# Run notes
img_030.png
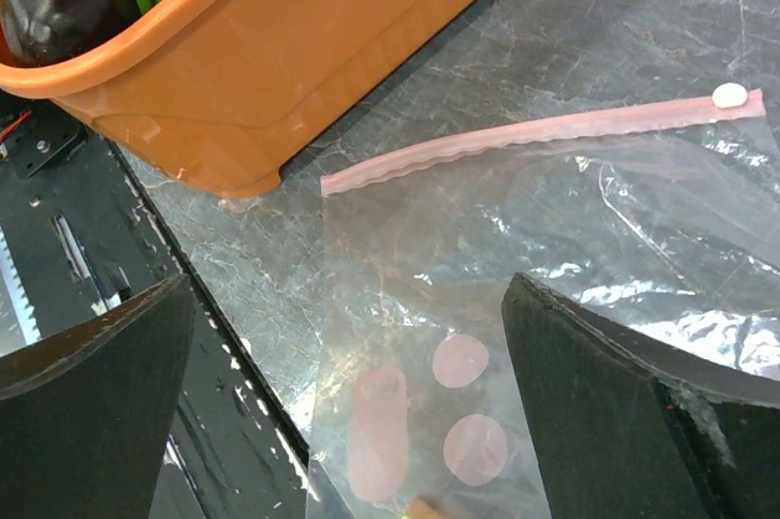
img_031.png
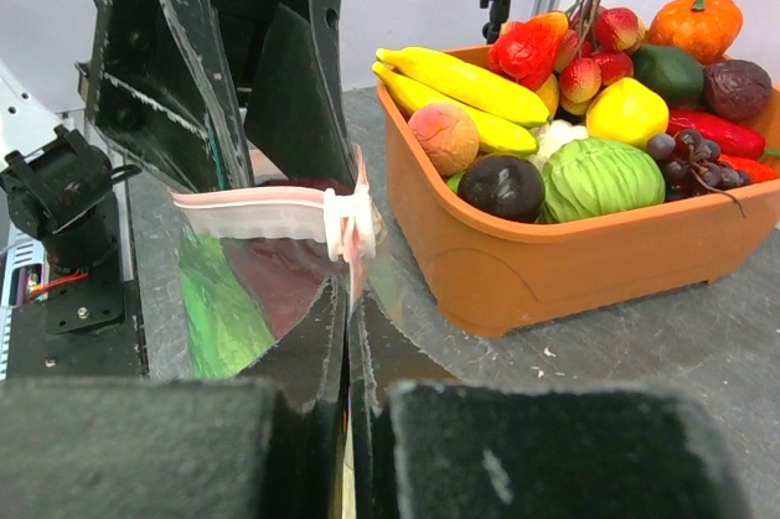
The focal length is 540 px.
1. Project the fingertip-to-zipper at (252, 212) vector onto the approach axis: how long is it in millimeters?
~23 millimetres
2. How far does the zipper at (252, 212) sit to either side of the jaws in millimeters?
Left 29 millimetres
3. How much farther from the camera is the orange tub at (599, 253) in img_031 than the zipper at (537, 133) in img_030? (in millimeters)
85 millimetres
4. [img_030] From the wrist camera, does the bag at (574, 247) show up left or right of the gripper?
Right
